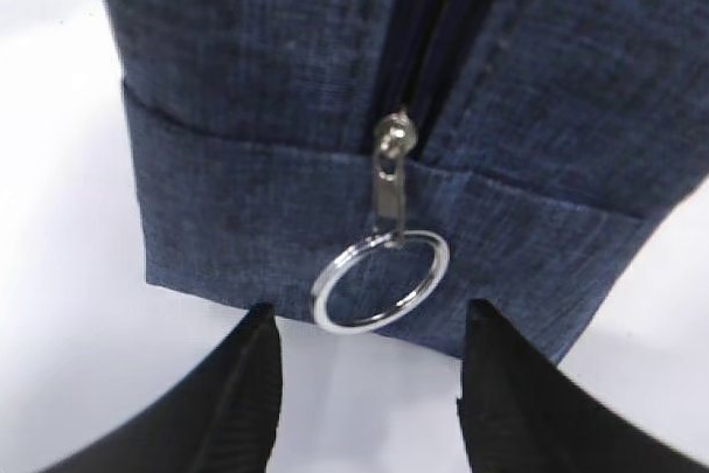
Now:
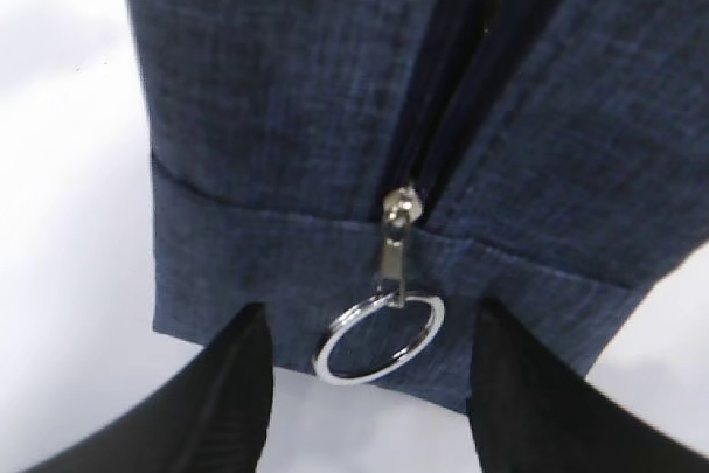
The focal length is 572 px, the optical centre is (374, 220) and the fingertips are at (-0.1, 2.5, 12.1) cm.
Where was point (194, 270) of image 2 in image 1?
[179, 211]
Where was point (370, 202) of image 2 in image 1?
[360, 131]
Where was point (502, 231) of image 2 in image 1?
[504, 160]
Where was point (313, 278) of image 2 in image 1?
[304, 218]
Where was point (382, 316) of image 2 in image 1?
[380, 258]
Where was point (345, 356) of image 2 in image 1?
[343, 301]
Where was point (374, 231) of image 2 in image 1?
[365, 164]
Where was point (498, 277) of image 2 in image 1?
[501, 213]
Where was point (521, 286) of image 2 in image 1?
[526, 223]
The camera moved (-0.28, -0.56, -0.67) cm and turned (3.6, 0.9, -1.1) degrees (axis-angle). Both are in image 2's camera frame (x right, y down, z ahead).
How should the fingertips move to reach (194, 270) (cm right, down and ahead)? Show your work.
Same point in image 1: (179, 211)
Lens distortion: small
With the camera's turn undone = (179, 211) rotated by (-3.6, -0.9, 1.1) degrees = (169, 243)
Shift in y = 243 − 270 = -27 px
Pixels from centre = 243 − 220 = 23 px
Depth = (focal length × move down − pixels from centre × move ahead) / shift = (572 × (-0.56) − 23 × (-0.67)) / (-27) = (-320.32 − (-15.41)) / (-27) = -304.91 / (-27) = 11.3 cm
Right of the camera = (x − centre x) × depth / focal length = (194 − 374) × 11.3 / 572 = -3.6 cm
Down from the camera = (y − centre y) × depth / focal length = (270 − 220) × 11.3 / 572 = 1.0 cm
From the fingertips = (right, down, depth) − fingertips = (-3.6, 1.0, 11.3) − (-0.1, 2.5, 12.1) = (-3.5, -1.5, -0.8) cm
Is that point where the fingertips would close? maybe
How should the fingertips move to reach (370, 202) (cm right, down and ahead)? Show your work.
Same point in image 1: (360, 131)
Lens distortion: small
With the camera's turn undone = (360, 131) rotated by (-3.6, -0.9, 1.1) degrees = (353, 167)
Shift in y = 167 − 202 = -35 px
Pixels from centre = 167 − 220 = -53 px
Depth = (focal length × move down − pixels from centre × move ahead) / shift = (572 × (-0.56) − (-53) × (-0.67)) / (-35) = (-320.32 − 35.51) / (-35) = -355.83 / (-35) = 10.2 cm
Right of the camera = (x − centre x) × depth / focal length = (370 − 374) × 10.2 / 572 = -0.1 cm
Down from the camera = (y − centre y) × depth / focal length = (202 − 220) × 10.2 / 572 = -0.3 cm
From the fingertips = (right, down, depth) − fingertips = (-0.1, -0.3, 10.2) − (-0.1, 2.5, 12.1) = (0.0, -2.8, -1.9) cm
Is that point where the fingertips would close? no
